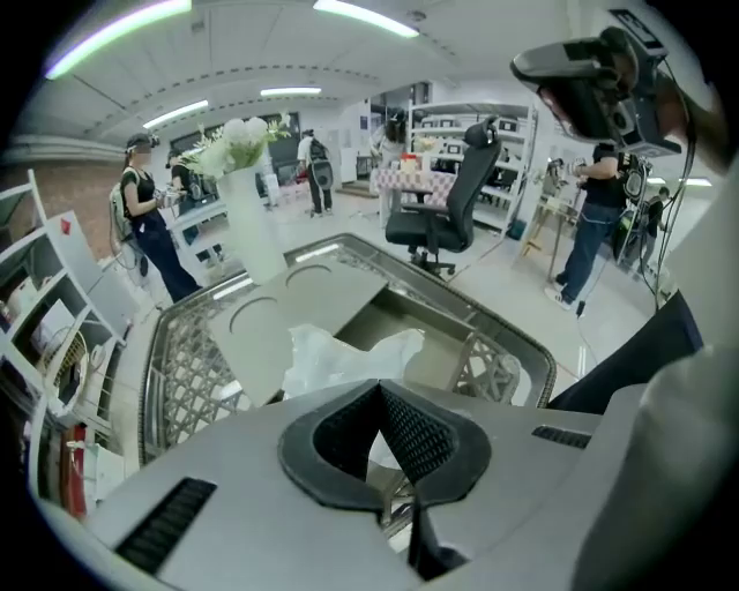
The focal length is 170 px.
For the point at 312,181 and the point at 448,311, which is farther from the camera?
the point at 312,181

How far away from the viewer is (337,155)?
4282mm

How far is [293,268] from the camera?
0.32 meters

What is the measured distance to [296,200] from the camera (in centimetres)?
421.2

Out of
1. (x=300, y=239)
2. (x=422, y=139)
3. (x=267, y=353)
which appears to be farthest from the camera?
(x=300, y=239)

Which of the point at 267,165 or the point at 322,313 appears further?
the point at 267,165

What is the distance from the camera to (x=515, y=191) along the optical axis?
1.70 metres

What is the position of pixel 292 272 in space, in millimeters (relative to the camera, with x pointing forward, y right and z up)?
(306, -155, 40)

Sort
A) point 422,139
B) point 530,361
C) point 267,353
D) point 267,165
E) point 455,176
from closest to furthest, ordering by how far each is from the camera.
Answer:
1. point 267,353
2. point 530,361
3. point 422,139
4. point 455,176
5. point 267,165

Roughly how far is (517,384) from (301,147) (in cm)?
337.8

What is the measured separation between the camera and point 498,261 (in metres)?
1.74

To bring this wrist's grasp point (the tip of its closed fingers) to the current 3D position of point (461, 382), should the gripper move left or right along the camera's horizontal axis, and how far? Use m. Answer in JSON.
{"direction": "right", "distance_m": 0.109}

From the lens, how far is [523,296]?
1.33 m

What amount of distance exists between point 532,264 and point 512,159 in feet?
5.92

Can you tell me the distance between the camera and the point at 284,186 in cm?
406.9

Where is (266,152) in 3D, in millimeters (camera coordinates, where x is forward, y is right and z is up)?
(3307, -2805, 3631)

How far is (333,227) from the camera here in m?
2.49

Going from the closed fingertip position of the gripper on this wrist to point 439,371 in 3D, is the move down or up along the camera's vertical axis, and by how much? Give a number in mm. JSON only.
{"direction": "down", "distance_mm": 48}

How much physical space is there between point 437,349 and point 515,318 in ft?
4.51

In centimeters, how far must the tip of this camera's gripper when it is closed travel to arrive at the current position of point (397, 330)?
15.8

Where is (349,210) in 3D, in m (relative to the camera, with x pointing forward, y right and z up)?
(3.168, -0.513, 1.623)

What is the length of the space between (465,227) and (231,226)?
1081 millimetres

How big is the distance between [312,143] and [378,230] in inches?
68.85

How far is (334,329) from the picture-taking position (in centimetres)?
21.6

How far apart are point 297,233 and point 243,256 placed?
2389 millimetres

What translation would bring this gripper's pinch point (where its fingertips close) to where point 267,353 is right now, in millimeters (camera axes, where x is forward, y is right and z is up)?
(79, -141, -20)

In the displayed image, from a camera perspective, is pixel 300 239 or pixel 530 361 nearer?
pixel 530 361
